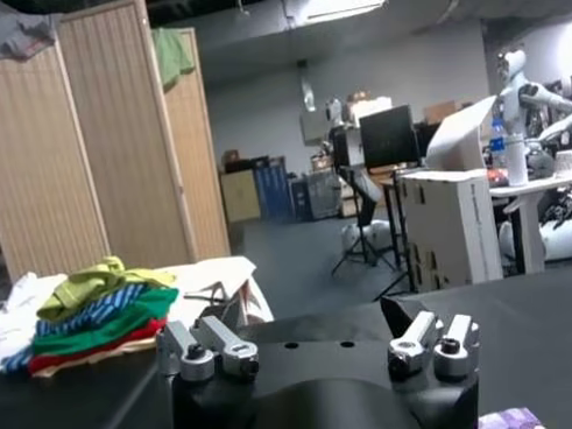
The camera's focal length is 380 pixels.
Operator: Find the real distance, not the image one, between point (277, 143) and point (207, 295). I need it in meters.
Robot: around 6.672m
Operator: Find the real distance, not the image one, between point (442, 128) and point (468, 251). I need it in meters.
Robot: around 1.886m
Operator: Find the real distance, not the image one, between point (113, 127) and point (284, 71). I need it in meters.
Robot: around 5.565m
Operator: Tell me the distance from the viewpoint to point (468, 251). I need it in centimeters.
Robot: around 131.1cm
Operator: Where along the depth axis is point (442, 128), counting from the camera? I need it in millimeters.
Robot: around 2925mm
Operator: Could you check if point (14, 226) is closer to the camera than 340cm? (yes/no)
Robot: yes
